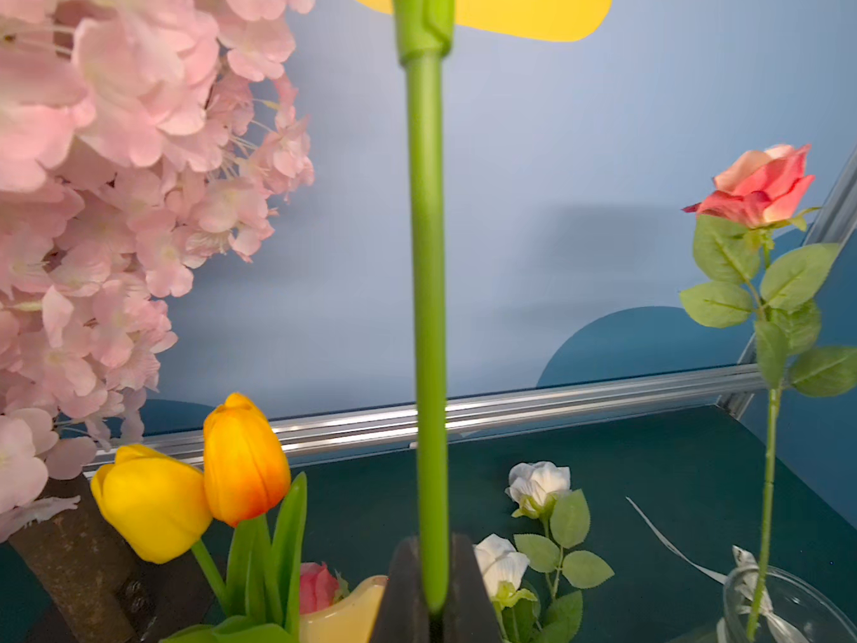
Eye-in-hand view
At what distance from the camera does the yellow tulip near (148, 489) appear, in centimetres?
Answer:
15.7 centimetres, roughly.
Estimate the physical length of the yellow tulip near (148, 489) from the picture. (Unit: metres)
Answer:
Somewhere around 0.043 metres.
